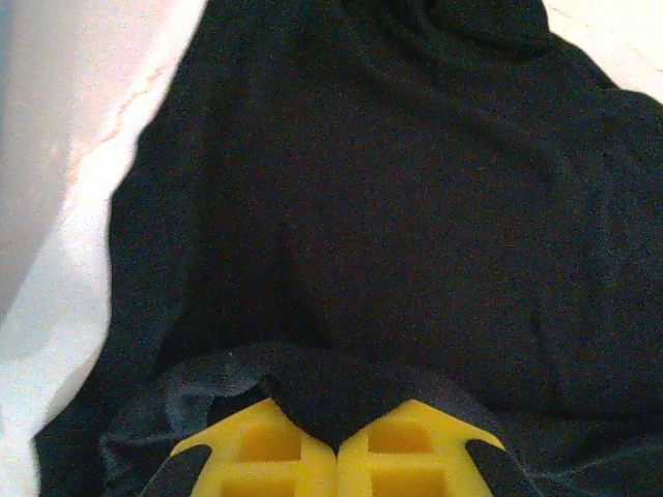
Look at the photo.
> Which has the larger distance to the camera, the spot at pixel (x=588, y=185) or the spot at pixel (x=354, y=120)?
The spot at pixel (x=588, y=185) lies farther out.
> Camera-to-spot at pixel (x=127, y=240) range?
The depth is 19.9 cm.
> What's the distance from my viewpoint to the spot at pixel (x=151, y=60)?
Close to 20.4 cm.
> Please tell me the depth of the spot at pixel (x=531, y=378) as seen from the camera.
30.0 cm.
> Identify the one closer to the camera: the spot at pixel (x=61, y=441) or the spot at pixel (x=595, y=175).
The nearer one is the spot at pixel (x=61, y=441).
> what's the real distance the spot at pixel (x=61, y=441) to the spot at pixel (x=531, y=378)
roughly 29.7 cm
